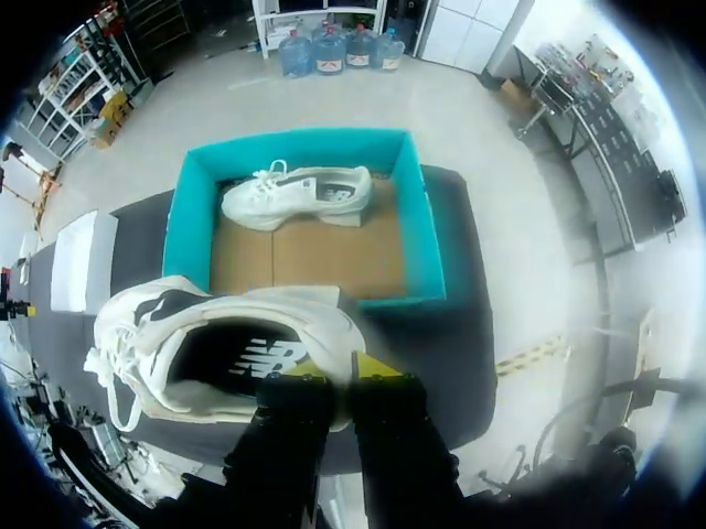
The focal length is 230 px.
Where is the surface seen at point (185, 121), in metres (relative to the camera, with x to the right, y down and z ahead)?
(-1.441, -1.319, 1.428)

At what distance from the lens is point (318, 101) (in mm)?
1463

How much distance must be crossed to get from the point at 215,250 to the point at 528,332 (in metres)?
1.804

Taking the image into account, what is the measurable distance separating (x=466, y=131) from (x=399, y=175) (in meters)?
1.682

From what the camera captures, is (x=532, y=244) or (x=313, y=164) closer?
(x=313, y=164)

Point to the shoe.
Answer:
(154,330)

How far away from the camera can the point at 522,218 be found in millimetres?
1366

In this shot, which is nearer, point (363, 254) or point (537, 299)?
point (363, 254)

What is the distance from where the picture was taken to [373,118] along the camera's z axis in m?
1.445

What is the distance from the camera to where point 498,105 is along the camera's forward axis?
1.637 meters

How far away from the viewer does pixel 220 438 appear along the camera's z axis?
36.0cm

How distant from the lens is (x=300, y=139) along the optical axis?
0.349m

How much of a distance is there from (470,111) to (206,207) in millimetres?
2253

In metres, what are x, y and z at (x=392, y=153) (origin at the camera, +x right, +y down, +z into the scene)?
(0.089, -0.215, 0.398)

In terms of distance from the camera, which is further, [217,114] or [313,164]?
[217,114]

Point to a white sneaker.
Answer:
[209, 330]

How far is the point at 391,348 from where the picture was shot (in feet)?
1.375

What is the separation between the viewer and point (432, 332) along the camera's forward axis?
428mm

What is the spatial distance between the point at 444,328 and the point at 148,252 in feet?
2.343
